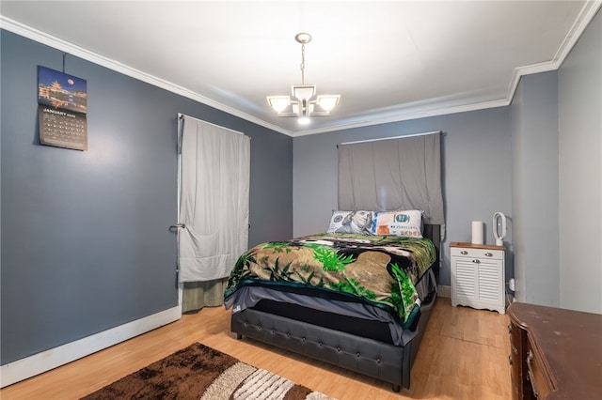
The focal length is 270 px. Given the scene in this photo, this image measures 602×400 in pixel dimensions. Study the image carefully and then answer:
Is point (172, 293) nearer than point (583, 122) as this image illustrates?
No

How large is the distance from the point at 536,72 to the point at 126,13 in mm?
3416

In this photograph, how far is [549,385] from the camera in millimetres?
706

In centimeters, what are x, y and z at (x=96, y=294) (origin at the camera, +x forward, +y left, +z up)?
(227, 172, -79)

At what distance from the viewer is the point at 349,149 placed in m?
4.25

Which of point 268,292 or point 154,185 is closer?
point 268,292

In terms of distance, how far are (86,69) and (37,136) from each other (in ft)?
2.30

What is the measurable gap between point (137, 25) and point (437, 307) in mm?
3975

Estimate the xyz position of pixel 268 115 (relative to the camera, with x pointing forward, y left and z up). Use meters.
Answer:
(3.88, 0.47, 1.22)

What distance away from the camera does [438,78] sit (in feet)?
9.05

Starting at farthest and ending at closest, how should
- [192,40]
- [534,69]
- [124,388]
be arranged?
[534,69] → [192,40] → [124,388]

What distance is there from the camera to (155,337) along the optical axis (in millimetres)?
2506

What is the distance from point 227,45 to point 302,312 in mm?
2203

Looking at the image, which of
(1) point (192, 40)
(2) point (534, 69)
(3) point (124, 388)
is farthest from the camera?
(2) point (534, 69)

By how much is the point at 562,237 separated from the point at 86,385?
148 inches

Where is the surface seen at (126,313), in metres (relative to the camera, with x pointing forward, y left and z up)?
(2.46, 1.59, -1.03)

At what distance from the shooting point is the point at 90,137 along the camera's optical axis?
89.0 inches

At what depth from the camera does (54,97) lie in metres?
2.04

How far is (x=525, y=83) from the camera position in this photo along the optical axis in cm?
254

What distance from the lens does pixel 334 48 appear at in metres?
2.21

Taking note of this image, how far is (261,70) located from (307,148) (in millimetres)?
2250

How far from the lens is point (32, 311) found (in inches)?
76.2
